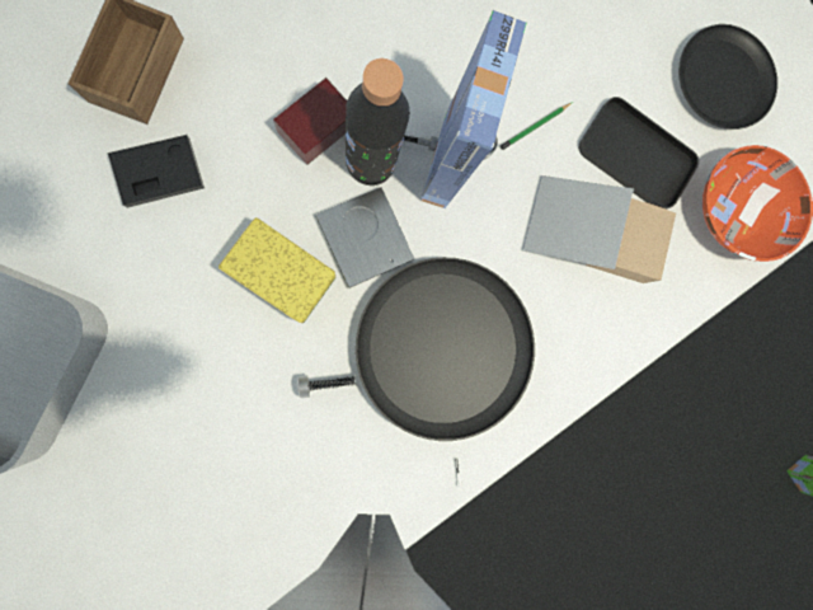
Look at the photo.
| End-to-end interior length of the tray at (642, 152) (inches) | 5.1 |
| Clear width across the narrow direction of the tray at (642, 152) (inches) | 3.0 |
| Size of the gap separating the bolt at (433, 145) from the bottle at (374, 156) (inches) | 0.4 |
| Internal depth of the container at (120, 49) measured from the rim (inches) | 1.3 |
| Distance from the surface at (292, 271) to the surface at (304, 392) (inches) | 4.7 |
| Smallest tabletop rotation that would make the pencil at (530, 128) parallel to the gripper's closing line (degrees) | 35 |
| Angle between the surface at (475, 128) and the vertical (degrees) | 90 |
